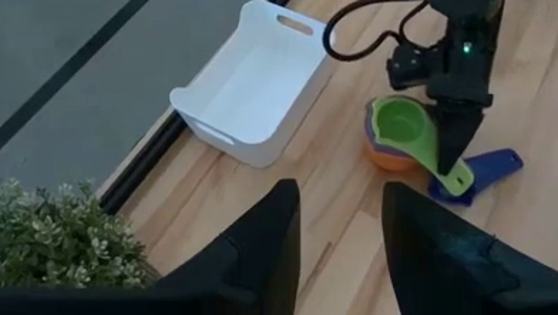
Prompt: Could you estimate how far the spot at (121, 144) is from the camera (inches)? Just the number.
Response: 64.7

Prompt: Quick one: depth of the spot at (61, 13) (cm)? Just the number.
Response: 197.2

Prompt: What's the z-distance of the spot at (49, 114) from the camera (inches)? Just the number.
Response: 68.3

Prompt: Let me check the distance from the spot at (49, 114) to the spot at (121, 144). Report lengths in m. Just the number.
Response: 0.329

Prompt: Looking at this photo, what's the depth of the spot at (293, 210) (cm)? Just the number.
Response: 8.8

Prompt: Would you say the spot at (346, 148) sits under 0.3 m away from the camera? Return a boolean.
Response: False

